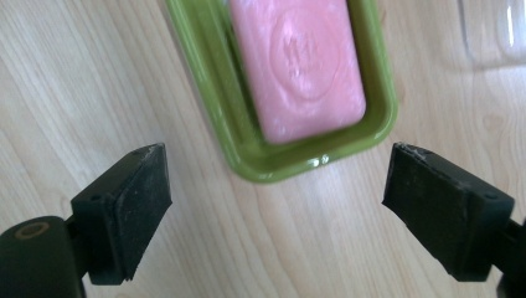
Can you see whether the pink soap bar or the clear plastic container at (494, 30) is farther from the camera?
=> clear plastic container
